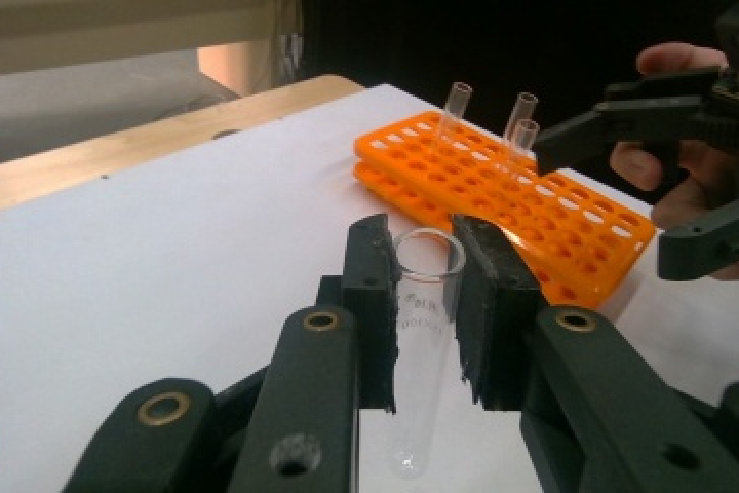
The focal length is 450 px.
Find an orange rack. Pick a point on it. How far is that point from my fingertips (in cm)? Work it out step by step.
Where the fingertips would meet: at (416, 272), depth ≈ 11.2 cm
Orange rack: at (579, 237), depth ≈ 33.4 cm
Ahead = object depth - fingertip depth = 33.4 - 11.2 = 22.2 cm
Right of the fingertips ≈ 14.5 cm
Down from the fingertips ≈ -1.3 cm
Straight-line distance = √(ahead² + right² + down²) = √(22.2² + 14.5² + (-1.3)²) = 26.5 cm
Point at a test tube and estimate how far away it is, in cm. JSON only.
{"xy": [432, 257], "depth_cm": 10.1}
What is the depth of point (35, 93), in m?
1.784
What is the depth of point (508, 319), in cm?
8.0
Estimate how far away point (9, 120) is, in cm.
161.7
